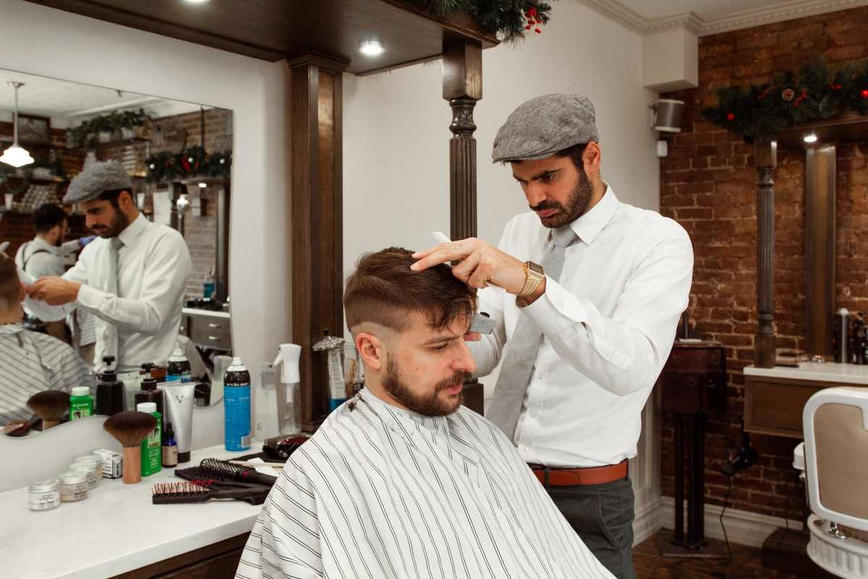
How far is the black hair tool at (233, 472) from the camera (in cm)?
184.9
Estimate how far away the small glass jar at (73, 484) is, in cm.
171.1
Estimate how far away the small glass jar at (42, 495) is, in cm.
164.9
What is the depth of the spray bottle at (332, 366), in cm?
230.3
